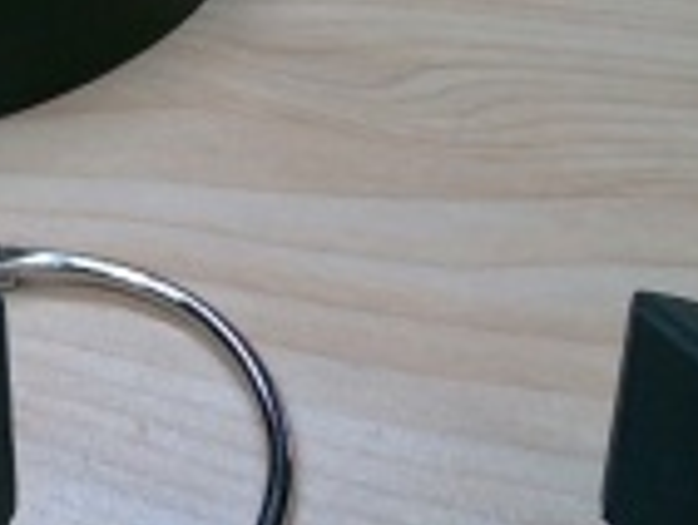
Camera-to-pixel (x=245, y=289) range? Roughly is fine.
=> 172 millimetres
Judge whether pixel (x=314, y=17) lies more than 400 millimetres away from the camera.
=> nope
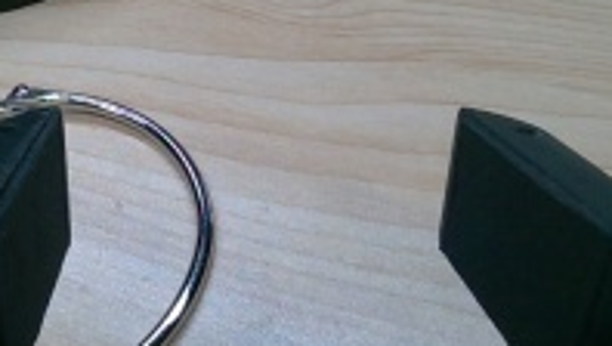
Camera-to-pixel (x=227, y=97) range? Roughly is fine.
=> 174 millimetres
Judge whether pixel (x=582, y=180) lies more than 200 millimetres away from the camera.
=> nope
